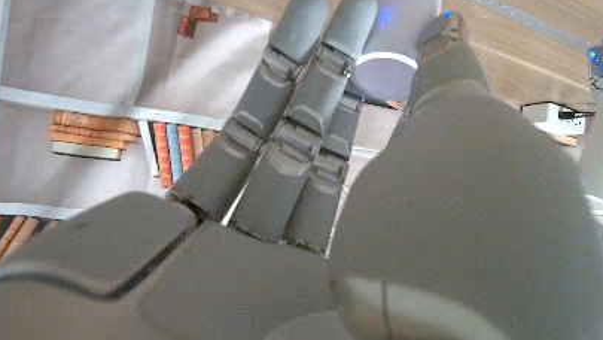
So is the small white connector at <398, 8> further from the camera than 7cm, would you say?
Options: Yes | No
-> Yes
distance from camera to the spot at <73, 75>?
Options: 31.7cm | 53.3cm
-> 53.3cm
How far does the camera sit from the spot at <177, 21>?
Options: 13.9cm | 56.2cm | 6.9cm | 27.9cm
-> 56.2cm
